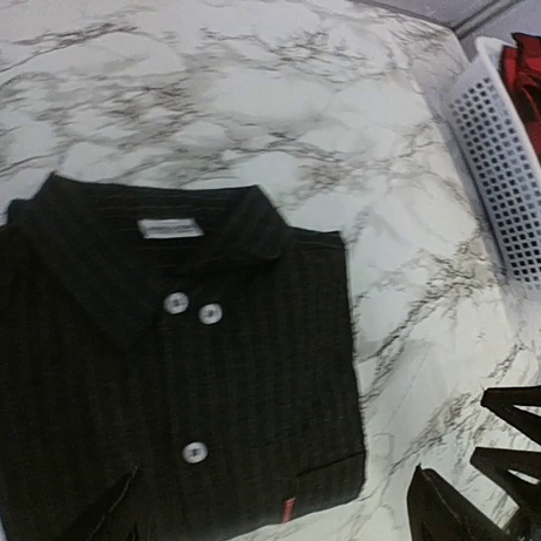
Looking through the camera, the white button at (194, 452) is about 20 centimetres away.
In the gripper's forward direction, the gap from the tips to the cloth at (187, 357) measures 12 centimetres.
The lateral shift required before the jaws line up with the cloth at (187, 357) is 5 centimetres left.
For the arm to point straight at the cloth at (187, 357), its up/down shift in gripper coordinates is 4 centimetres down.
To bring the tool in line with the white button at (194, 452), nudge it left.
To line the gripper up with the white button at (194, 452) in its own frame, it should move 5 centimetres left and 8 centimetres down.
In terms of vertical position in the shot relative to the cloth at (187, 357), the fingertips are further down.
